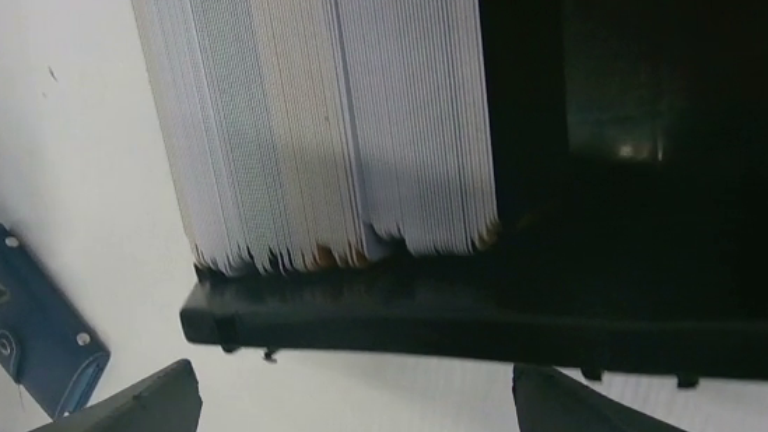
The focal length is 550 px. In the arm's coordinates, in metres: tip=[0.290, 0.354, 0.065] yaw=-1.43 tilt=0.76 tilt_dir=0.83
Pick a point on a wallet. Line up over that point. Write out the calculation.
Wallet: pixel (48, 348)
Going straight down, the gripper lands at: (433, 306)
Error right in the picture ≈ -0.228 m
Error up in the picture ≈ -0.062 m
Picture right, in the arm's axes = (cos(yaw), sin(yaw)) = (cos(-1.43), sin(-1.43)) = (0.140, -0.990)
Picture up, in the arm's axes = (-sin(yaw), cos(yaw)) = (0.990, 0.140)
Move = error right * picture right + error up * picture up = -0.228 * (0.140, -0.990) + (-0.062) * (0.990, 0.140) = (-0.093, 0.217) m
Goal = tip + move = (0.290, 0.354) + (-0.093, 0.217) = (0.197, 0.571) m
Length of the move = sqrt((-0.093)^2 + 0.217^2) = 0.236 m
Lined up already (within 0.02 m)? 0.236 >= 0.02, so no
